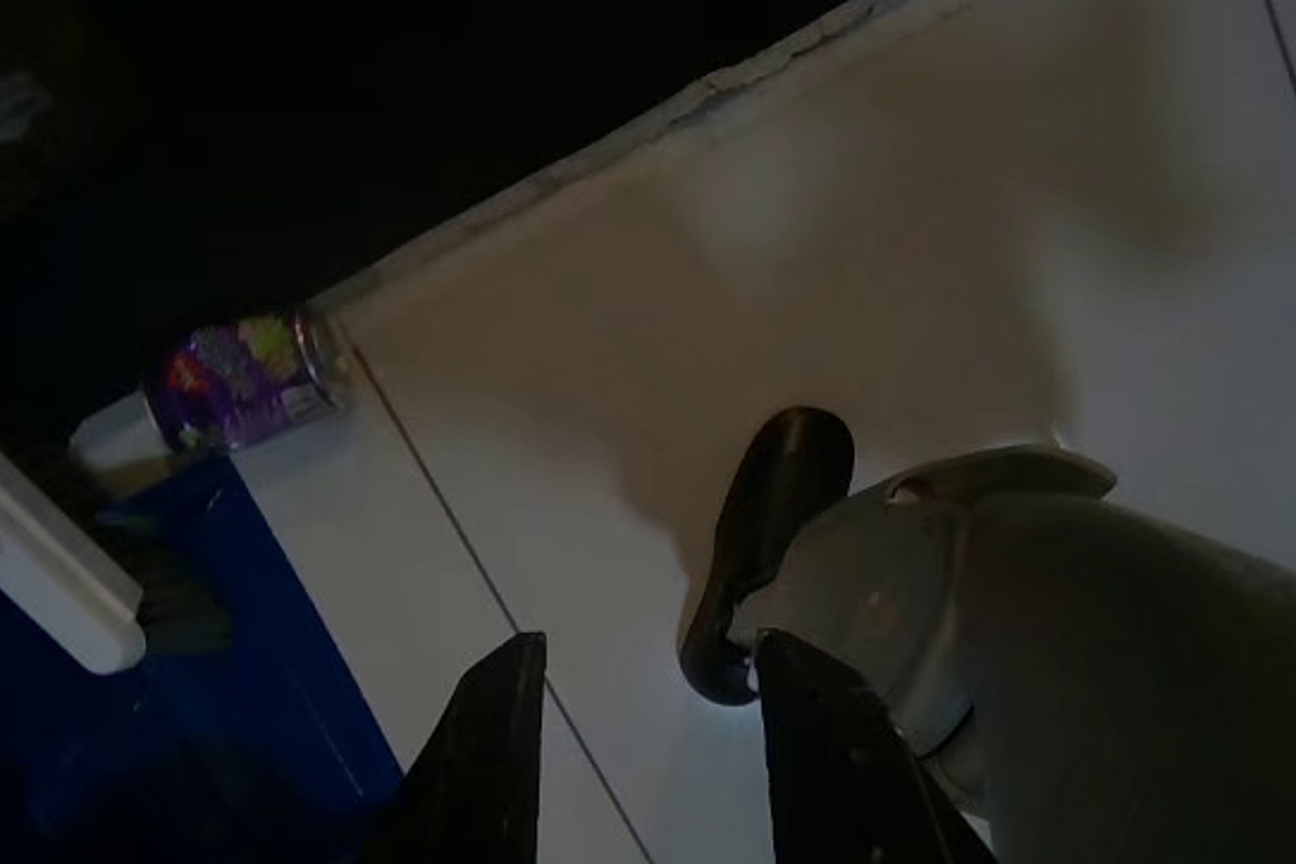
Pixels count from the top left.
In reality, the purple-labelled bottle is 6.5cm wide.
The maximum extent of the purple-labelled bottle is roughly 10.4cm.
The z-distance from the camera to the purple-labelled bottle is 52.7cm.
